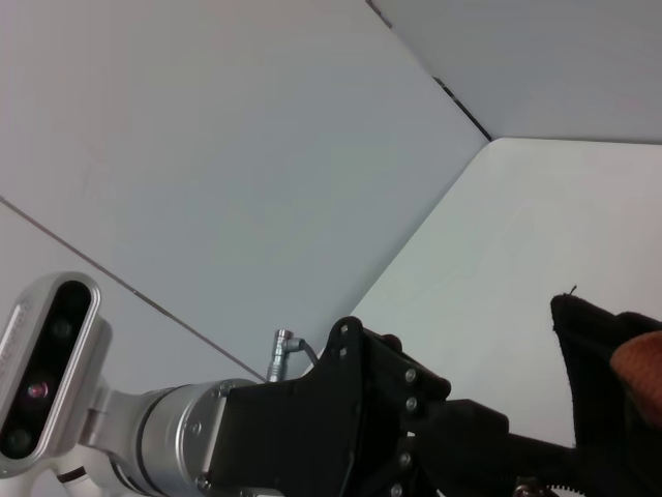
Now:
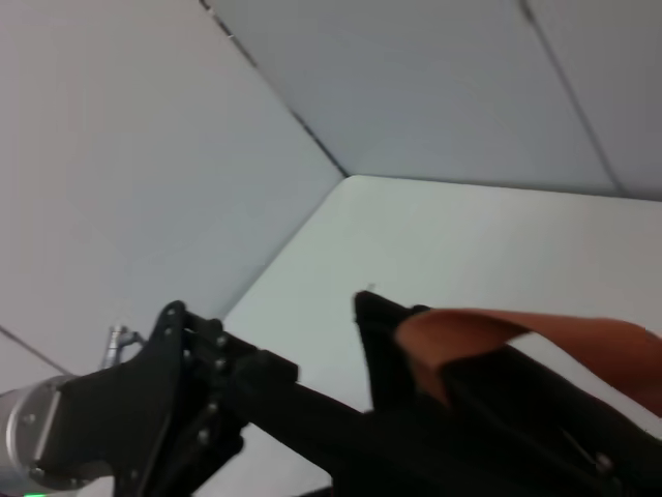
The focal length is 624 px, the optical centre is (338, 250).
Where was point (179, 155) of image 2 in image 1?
[316, 130]
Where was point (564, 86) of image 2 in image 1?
out of view
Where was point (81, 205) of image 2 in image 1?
[225, 187]
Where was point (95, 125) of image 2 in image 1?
[235, 106]
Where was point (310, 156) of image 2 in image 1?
[451, 121]
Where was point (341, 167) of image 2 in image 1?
[485, 130]
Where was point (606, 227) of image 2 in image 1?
out of view
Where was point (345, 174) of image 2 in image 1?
[490, 137]
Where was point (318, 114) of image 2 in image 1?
[460, 74]
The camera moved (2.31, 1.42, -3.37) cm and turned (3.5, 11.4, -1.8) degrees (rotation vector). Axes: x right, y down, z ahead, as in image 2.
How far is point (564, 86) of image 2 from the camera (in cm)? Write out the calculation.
Same point in image 1: out of view, so can't triangulate
Depth ≈ 44.4 cm
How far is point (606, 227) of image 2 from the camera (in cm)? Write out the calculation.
Same point in image 1: out of view, so can't triangulate
Depth ≈ 48.0 cm
